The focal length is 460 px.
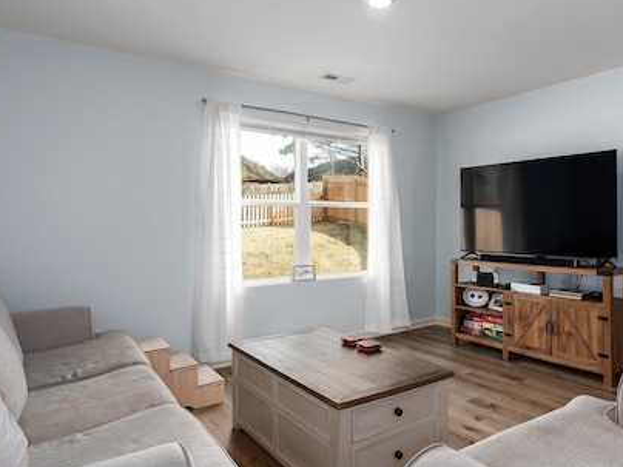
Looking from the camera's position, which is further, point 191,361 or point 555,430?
point 191,361

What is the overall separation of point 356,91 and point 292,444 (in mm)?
3276

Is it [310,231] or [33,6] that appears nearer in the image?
[33,6]

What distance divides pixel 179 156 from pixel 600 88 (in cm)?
350

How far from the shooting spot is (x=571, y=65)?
137 inches

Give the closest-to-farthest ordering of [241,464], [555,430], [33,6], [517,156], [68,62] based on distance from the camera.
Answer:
[555,430]
[241,464]
[33,6]
[68,62]
[517,156]

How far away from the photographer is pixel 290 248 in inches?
172

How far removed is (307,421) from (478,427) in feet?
3.78

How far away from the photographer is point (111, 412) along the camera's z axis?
185 cm

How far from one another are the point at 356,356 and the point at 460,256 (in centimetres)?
293

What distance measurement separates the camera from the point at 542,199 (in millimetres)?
3668

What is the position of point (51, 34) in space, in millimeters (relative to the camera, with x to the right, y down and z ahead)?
(-1698, -1312, 3242)

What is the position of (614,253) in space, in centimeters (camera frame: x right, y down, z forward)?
(229, 15, 324)

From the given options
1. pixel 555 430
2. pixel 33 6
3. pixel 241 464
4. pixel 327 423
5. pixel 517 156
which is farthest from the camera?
pixel 517 156

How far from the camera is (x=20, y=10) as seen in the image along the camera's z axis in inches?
114

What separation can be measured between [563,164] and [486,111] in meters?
1.31

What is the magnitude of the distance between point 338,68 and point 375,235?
1.70 m

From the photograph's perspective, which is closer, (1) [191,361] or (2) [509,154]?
(1) [191,361]

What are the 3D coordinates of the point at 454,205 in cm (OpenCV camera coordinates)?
(162, -31, 500)

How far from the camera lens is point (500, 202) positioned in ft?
13.2

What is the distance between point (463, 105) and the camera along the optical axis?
4735mm

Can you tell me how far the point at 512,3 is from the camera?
2551 millimetres

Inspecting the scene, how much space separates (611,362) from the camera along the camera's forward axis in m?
3.09
